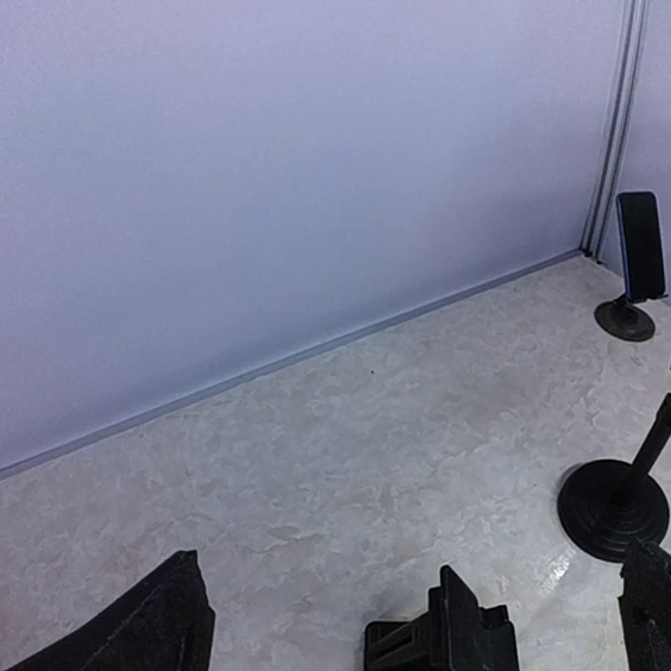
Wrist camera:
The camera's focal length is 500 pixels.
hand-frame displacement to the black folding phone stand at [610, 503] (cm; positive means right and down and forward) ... +18.6, +23.4, +24.0
